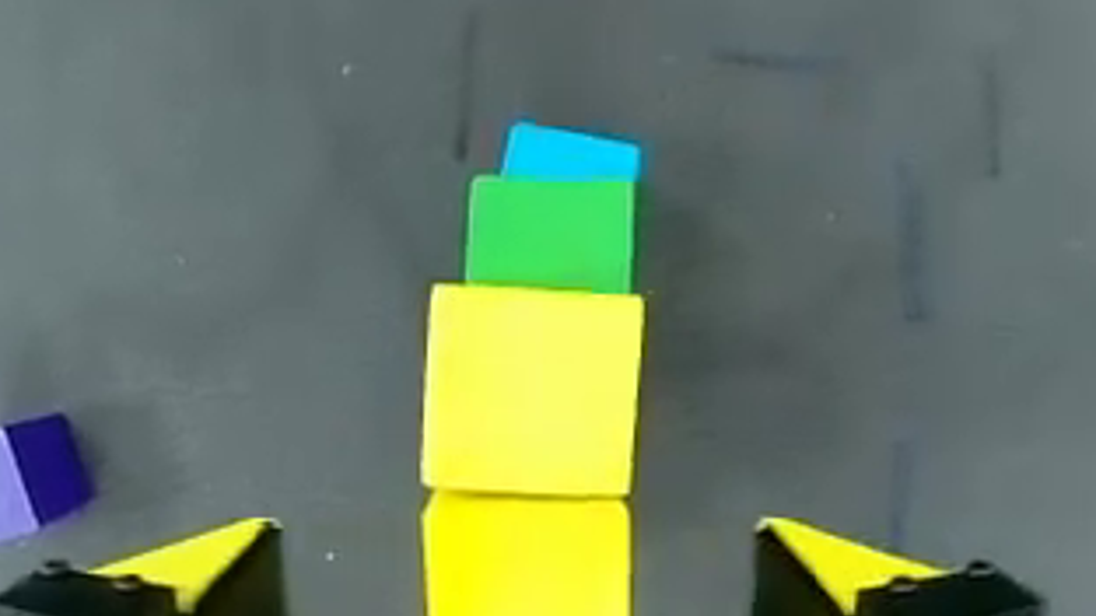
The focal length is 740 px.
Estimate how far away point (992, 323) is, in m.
0.20
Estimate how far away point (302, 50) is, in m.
0.19
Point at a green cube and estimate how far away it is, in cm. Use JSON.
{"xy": [555, 236], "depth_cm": 13.4}
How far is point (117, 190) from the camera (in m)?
0.19
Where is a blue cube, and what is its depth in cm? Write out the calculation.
Location: (576, 155)
Endpoints: (504, 145), (642, 170)
Size in the image = sqrt((642 - 504)^2 + (170 - 145)^2) = 140 px
True size ≈ 3.1 cm
Distance = focal length * true size / size in the image = 740 * 3.1 / 140 = 16.4 cm
